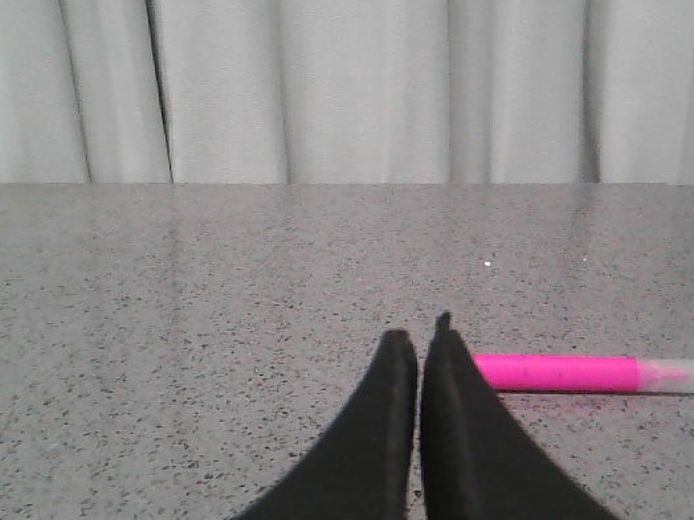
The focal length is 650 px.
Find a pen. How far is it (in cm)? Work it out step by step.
Location: (586, 373)
Endpoints: (592, 393), (593, 356)
Span in pixels = √((593 − 592)² + (393 − 356)²) = 37 px
Actual span ≈ 1.7 cm
Depth = focal length × actual span / span in pixels = 650 × 1.7 / 37 = 29.9 cm
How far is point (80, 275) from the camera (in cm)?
42.0
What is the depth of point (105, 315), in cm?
37.0
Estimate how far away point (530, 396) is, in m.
0.305
